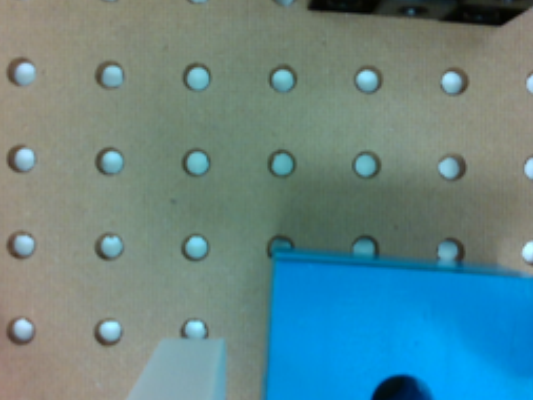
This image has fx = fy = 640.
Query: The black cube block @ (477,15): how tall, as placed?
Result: 0.6 inches.
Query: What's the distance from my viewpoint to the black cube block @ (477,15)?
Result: 7.2 inches.
